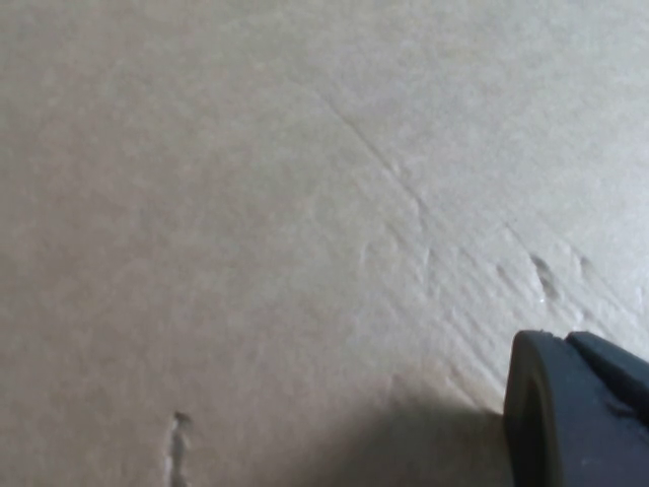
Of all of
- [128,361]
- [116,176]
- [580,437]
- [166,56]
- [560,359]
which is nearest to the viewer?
[580,437]

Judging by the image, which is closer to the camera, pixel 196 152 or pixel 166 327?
pixel 166 327

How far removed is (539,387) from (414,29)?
0.14 metres

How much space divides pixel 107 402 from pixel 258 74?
99mm

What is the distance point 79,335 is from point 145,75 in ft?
0.24

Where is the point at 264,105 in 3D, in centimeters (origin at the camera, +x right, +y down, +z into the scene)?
(-1.5, -4.0, 16.9)

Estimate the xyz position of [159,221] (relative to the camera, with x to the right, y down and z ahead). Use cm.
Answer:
(-3.7, -0.7, 14.2)

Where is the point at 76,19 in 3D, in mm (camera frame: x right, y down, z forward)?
(-63, -60, 162)

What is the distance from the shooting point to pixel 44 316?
0.12 metres

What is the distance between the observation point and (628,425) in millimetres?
85

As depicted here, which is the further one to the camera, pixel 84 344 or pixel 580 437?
pixel 84 344

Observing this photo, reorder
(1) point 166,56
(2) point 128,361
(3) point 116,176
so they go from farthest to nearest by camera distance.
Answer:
(1) point 166,56 → (3) point 116,176 → (2) point 128,361

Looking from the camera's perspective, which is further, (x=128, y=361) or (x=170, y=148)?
(x=170, y=148)

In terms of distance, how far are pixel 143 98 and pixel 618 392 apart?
12.5cm

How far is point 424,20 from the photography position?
207 millimetres

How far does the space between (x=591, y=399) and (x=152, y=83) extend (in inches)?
4.97

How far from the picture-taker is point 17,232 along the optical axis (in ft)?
0.43

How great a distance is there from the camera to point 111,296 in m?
0.13

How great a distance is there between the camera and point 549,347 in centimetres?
11.1

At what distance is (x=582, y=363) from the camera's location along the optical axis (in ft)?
0.34

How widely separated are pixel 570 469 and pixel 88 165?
117 mm

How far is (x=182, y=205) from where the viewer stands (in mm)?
146

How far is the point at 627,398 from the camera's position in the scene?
9.2 centimetres
